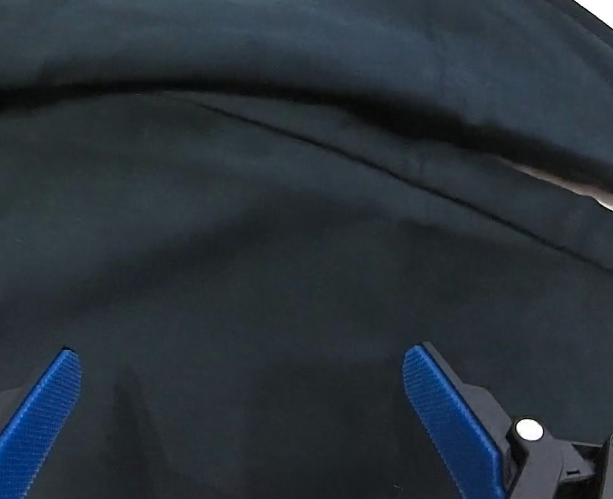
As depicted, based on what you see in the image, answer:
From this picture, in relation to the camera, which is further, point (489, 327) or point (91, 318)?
point (489, 327)

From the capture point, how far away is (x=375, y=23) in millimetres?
174

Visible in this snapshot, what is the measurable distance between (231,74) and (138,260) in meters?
0.077

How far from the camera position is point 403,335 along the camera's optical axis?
147mm

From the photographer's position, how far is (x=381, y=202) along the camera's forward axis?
151 mm

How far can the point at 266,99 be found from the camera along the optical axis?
14.3 cm

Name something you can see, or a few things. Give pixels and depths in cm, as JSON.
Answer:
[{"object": "black pants", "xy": [219, 218], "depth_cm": 14.0}]

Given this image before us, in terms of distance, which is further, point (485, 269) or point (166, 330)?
point (485, 269)

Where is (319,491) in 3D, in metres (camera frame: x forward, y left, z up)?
(0.131, -0.008, -0.092)

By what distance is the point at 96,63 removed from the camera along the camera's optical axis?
0.128 meters

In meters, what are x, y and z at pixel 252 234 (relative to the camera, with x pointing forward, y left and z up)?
(0.141, 0.019, 0.005)

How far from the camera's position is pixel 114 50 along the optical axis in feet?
0.425

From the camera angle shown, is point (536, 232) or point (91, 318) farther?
point (536, 232)

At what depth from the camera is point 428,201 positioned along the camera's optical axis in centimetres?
15.5

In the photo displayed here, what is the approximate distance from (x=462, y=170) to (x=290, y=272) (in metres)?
0.090

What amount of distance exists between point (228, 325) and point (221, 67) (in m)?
0.096

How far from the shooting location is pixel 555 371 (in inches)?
6.24

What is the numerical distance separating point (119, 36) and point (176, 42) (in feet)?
0.085
